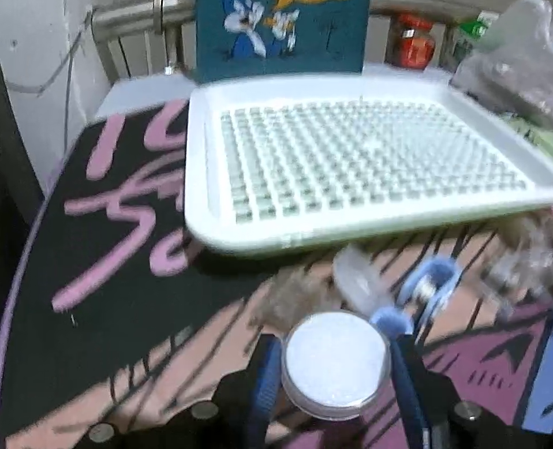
the jar at pixel x=336, y=364 observed depth (inches) = 4.4
larger camera distance the point at x=522, y=73 or the point at x=429, y=298 = point at x=522, y=73
distance between the jar at pixel x=336, y=364 and the point at x=522, y=73 (inches) = 21.7
the point at x=167, y=171 range from camera (inches) = 11.8
camera-nearest of the point at x=190, y=189 and the point at x=288, y=139 = point at x=190, y=189
d(the point at x=429, y=298, the point at x=526, y=276) (inches) = 3.1
